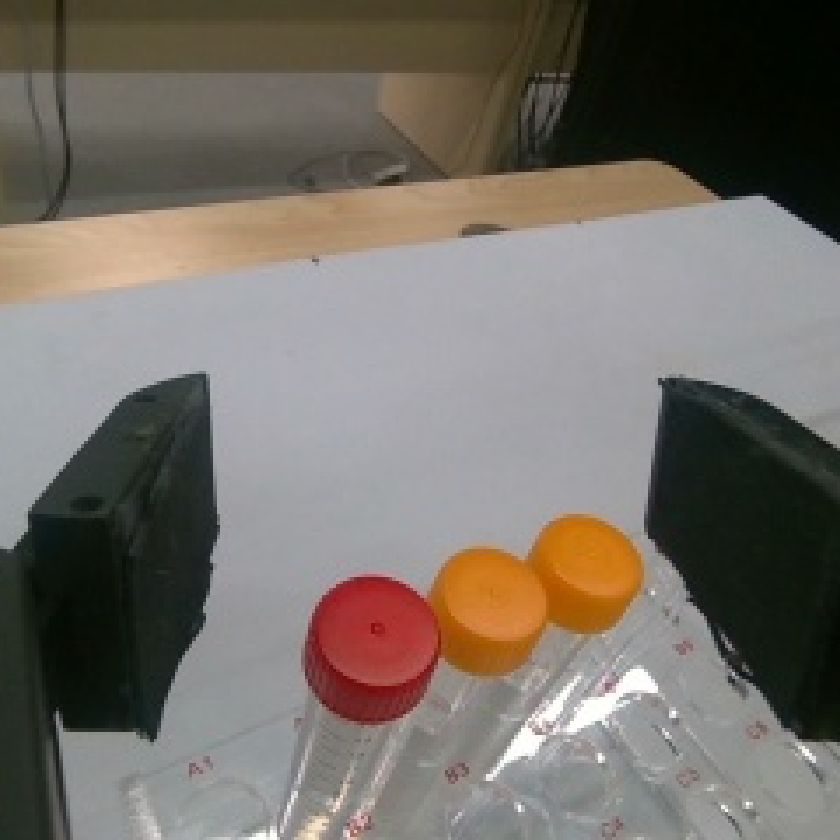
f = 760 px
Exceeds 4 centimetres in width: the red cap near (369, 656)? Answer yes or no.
no
